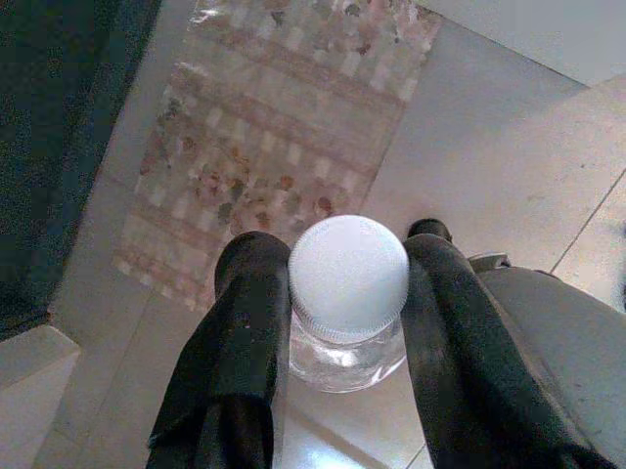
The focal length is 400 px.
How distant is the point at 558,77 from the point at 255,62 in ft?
1.536

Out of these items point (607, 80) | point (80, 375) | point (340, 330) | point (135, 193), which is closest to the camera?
point (340, 330)

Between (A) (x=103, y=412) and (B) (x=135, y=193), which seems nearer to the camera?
(B) (x=135, y=193)

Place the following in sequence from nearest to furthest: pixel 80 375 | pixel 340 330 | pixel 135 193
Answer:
pixel 340 330 < pixel 135 193 < pixel 80 375

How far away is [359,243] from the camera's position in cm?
9.0

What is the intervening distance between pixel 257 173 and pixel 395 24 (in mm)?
322

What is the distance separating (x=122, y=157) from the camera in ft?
2.406

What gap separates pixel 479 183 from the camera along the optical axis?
0.629 metres

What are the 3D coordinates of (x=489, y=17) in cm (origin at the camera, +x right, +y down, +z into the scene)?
(23.0, -29.3, 53.8)

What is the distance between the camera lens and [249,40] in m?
0.657

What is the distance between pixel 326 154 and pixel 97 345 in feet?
2.028

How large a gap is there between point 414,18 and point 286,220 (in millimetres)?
378

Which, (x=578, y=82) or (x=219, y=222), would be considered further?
(x=219, y=222)

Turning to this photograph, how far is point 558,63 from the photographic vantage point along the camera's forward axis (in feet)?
1.851

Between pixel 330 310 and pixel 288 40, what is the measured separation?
0.652 metres

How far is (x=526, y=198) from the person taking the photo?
0.622 metres

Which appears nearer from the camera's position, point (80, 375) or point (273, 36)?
point (273, 36)

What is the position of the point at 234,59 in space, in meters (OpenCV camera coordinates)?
(-0.142, -0.292, 0.666)

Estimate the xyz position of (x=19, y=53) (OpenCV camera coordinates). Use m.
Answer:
(-0.388, -0.233, 0.512)

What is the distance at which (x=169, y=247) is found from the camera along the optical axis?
748mm

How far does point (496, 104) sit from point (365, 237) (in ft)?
2.004

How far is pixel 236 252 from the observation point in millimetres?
93

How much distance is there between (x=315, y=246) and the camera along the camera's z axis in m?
0.090
